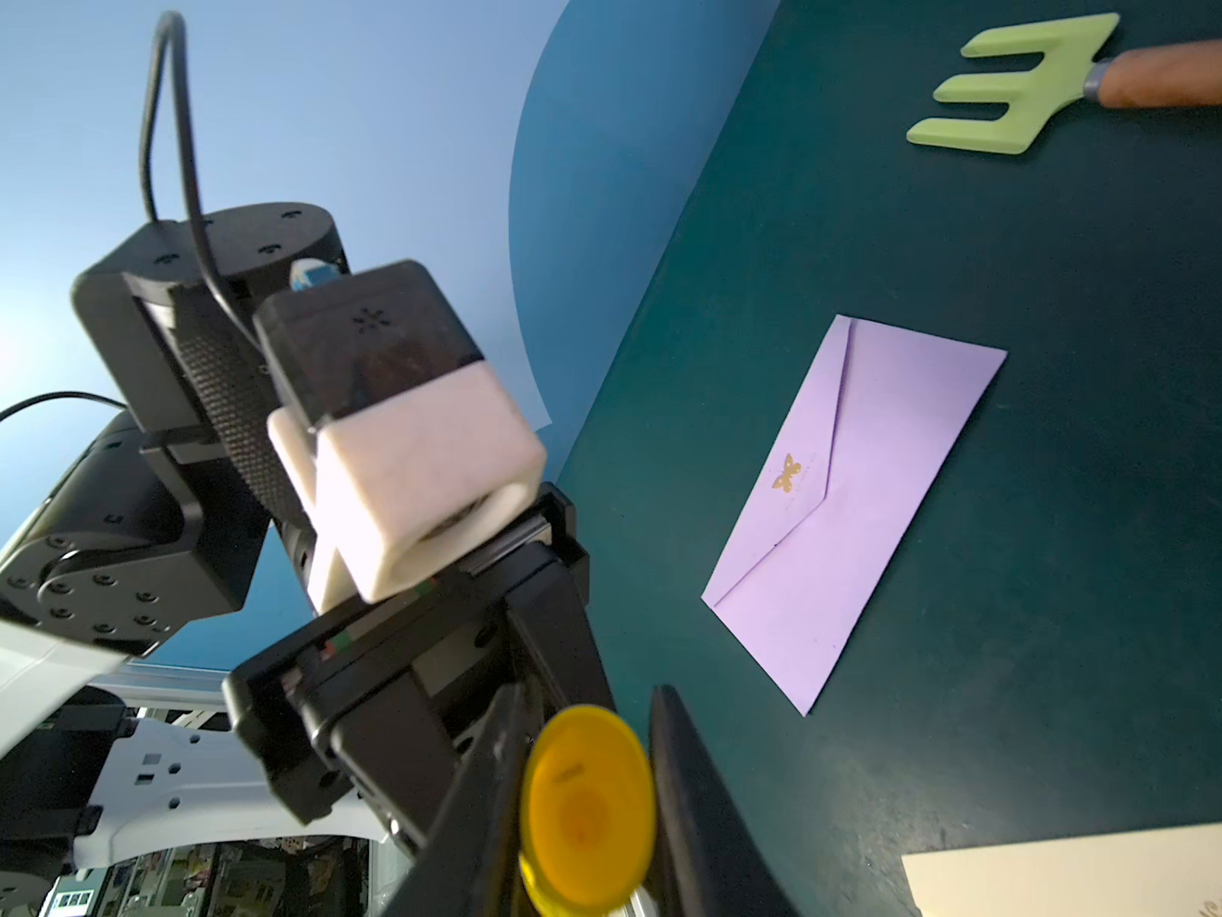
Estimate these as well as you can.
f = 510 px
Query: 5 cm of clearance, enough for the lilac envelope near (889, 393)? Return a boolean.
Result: false
